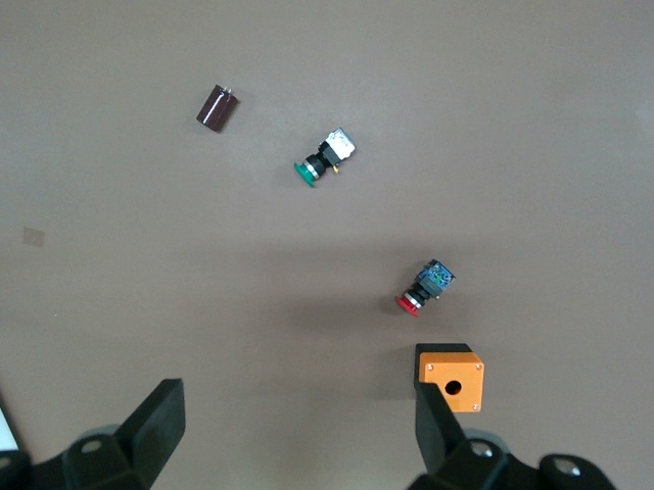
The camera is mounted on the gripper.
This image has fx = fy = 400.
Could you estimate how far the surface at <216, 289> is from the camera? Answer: 56.2 centimetres
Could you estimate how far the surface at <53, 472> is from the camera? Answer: 10.2 centimetres
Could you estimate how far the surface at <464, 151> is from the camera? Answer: 52.5 centimetres
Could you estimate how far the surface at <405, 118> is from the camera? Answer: 51.9 centimetres
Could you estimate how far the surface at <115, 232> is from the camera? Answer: 54.8 centimetres
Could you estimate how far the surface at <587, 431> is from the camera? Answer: 59.4 centimetres
